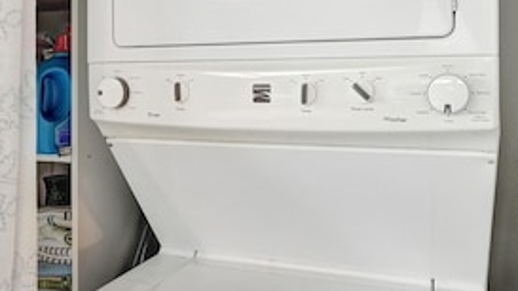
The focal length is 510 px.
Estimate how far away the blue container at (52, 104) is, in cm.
158.2
